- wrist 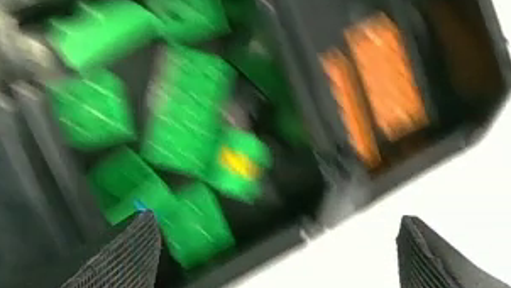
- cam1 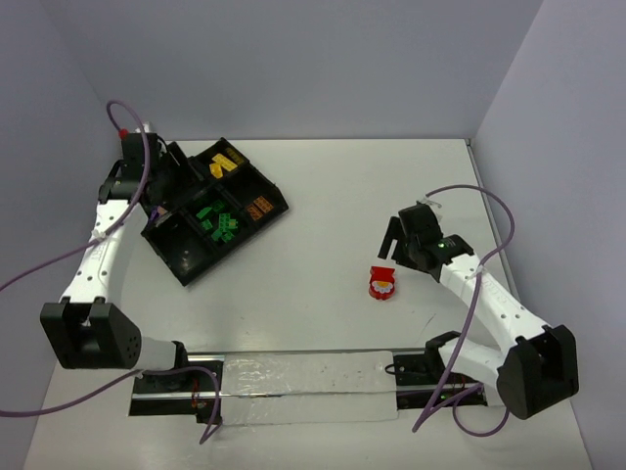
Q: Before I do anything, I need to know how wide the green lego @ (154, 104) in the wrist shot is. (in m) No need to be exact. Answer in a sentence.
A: The green lego @ (154, 104) in the wrist shot is approximately 0.04 metres in width.
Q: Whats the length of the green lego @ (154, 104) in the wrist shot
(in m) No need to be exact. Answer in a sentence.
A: The real-world length of the green lego @ (154, 104) in the wrist shot comes to approximately 0.07 metres.
